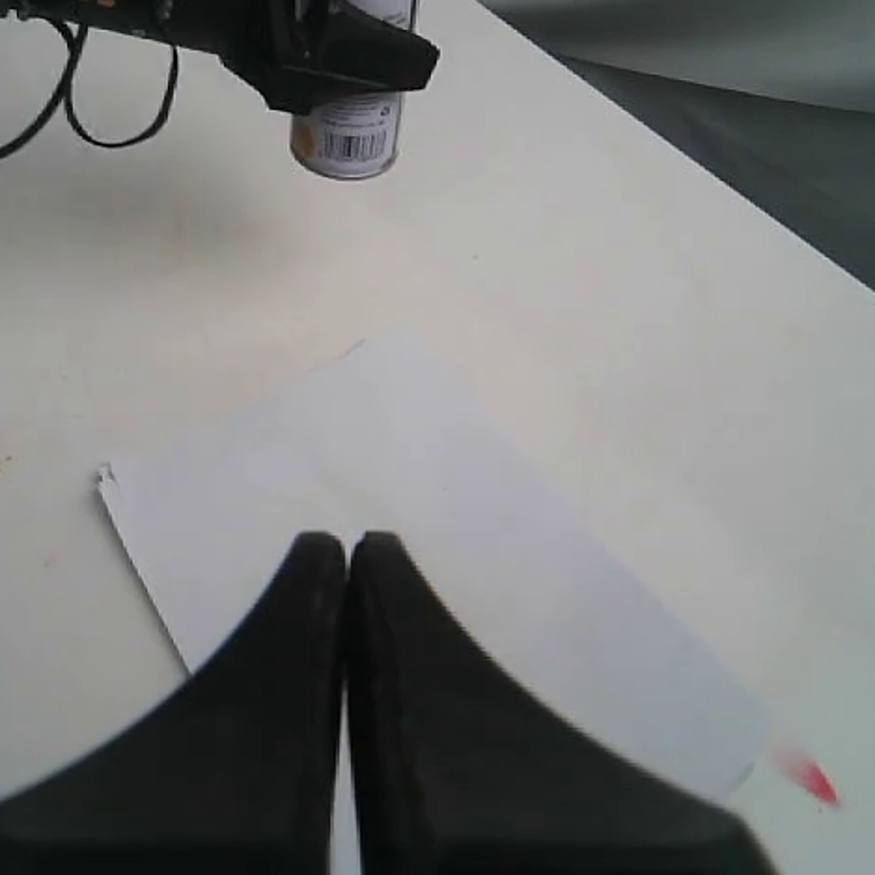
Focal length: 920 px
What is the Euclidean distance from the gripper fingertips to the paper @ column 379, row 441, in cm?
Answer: Approx. 42.8 cm
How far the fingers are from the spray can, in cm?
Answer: Approx. 41.9 cm
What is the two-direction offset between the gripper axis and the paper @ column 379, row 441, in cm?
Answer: 3.0 cm to the right / 14.6 cm down
